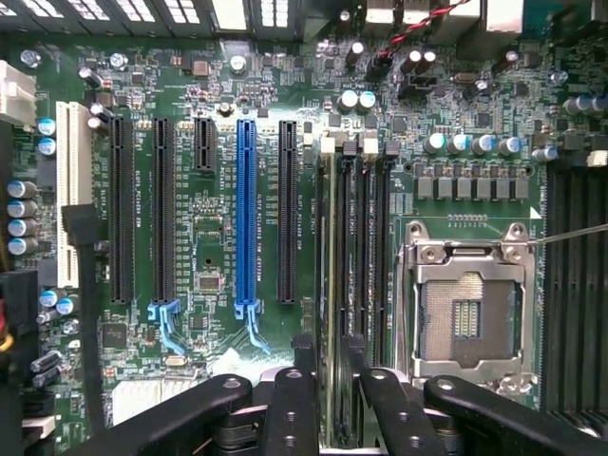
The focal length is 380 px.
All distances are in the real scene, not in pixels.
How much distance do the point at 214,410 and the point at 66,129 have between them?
5.88 inches

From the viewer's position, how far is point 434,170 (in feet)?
0.642

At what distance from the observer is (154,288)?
0.183m

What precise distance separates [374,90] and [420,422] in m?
0.161

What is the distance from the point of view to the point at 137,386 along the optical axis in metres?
0.183

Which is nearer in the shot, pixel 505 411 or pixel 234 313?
pixel 505 411

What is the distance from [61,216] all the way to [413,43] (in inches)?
7.46

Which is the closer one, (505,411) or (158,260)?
(505,411)

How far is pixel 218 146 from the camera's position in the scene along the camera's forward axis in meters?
0.188

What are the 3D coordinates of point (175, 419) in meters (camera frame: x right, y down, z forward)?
(-0.028, 0.041, 0.082)

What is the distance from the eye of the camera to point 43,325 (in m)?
0.185

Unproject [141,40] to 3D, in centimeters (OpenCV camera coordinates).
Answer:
(-8.1, -9.6, 18.4)

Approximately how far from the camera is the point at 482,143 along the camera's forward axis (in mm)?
190

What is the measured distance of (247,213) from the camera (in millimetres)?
184

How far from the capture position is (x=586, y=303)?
0.654ft

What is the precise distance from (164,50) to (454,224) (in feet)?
0.567

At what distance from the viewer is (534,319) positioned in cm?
20.2

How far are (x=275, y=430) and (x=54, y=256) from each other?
16.1 centimetres

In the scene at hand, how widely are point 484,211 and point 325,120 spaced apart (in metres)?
0.097

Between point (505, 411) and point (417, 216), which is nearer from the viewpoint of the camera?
point (505, 411)

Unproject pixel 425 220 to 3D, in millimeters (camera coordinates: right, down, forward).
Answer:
(64, -6, 196)
